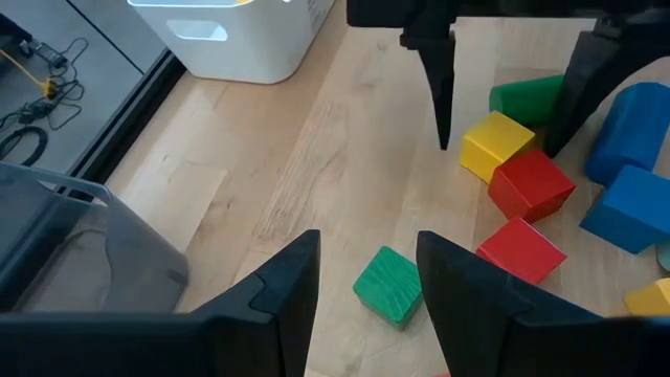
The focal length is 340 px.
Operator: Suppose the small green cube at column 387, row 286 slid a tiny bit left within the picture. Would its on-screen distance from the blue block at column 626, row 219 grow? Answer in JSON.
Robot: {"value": "yes"}
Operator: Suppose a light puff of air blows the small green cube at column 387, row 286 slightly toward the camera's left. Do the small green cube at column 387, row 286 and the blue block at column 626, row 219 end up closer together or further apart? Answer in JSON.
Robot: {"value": "further apart"}
